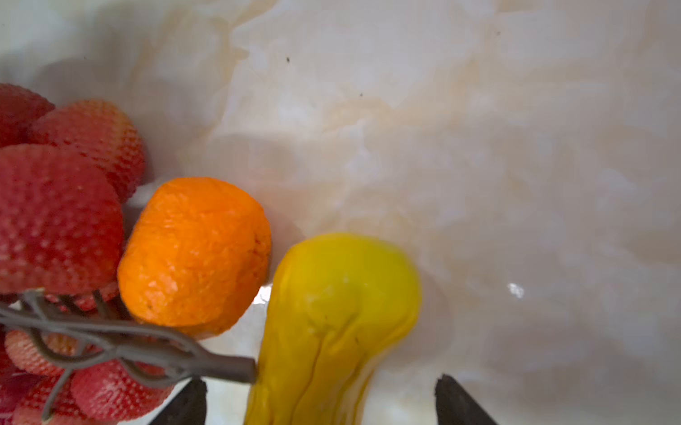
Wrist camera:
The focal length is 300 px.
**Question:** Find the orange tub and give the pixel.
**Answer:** not in this picture

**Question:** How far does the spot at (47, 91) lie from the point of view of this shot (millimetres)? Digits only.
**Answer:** 131

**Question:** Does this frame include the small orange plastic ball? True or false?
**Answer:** true

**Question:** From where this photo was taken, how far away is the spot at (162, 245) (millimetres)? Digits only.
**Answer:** 82

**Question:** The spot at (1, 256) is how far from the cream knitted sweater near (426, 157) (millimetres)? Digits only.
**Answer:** no cream knitted sweater visible

